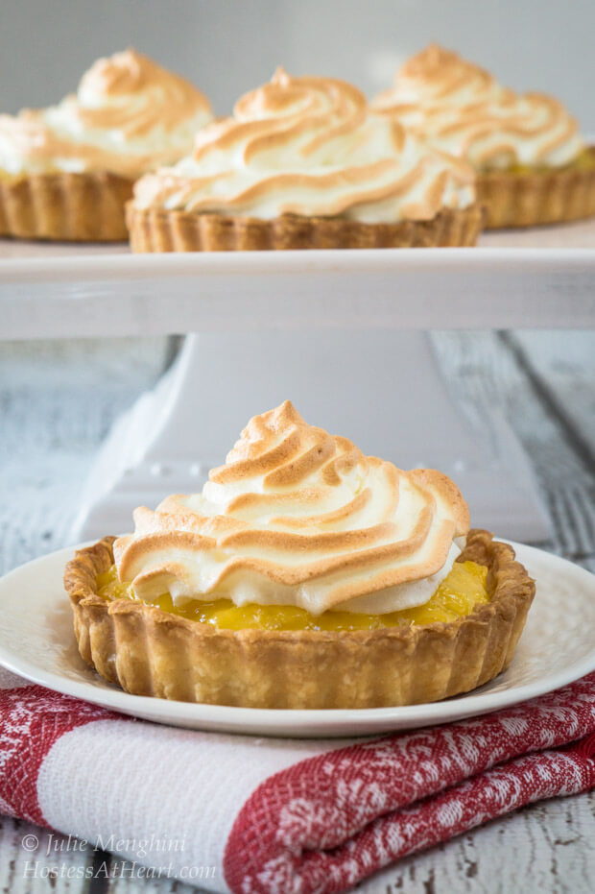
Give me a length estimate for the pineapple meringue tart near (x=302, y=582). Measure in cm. About 11.3 cm, I think.
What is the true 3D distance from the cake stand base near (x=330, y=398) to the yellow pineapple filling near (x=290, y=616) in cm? ~28.4 cm
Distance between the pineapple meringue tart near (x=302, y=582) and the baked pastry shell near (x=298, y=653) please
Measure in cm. Around 1.8 cm.
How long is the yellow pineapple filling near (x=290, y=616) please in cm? That's around 9.5 cm.
